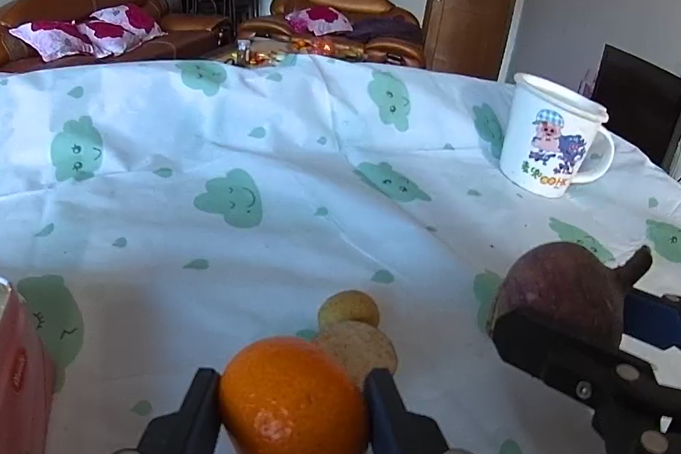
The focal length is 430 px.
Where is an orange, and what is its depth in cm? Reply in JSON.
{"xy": [295, 417], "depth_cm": 9.6}
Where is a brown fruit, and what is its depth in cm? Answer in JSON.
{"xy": [558, 281], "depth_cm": 11.5}
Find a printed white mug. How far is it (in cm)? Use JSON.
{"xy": [555, 126], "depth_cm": 30.1}
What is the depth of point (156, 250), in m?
0.229
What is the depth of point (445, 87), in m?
0.401
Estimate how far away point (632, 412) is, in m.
0.072
